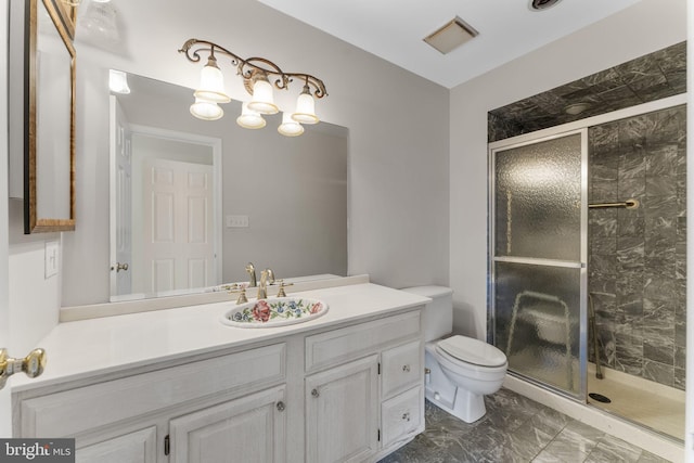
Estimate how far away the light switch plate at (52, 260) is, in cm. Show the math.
Edges: (51, 241), (51, 277)
Physical size ~ 13.0 cm
Size in pixels = 277 - 241 = 36 px
Focal length ~ 290 px
Depth = focal length * physical size / size in pixels = 290 * 13.0 / 36 = 104.7 cm
